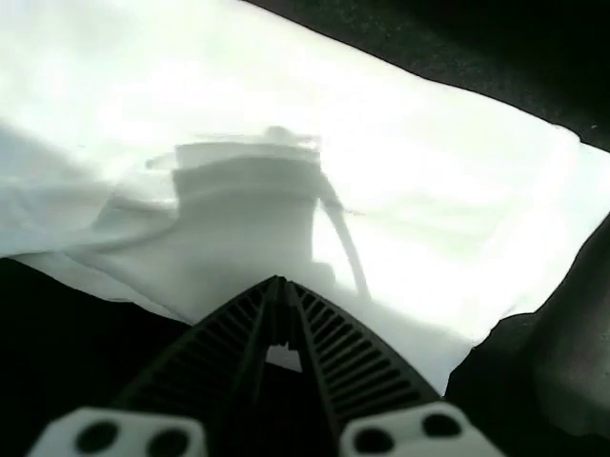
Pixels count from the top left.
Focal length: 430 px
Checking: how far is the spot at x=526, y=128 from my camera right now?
About 5.4in
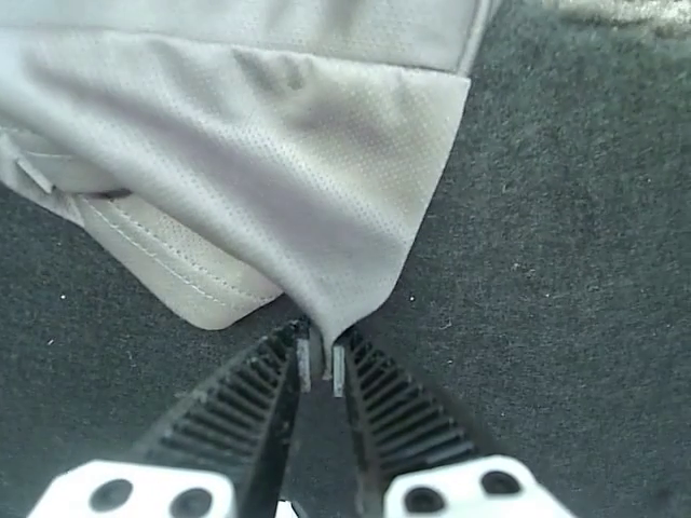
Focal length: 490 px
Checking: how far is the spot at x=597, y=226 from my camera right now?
About 6.0in
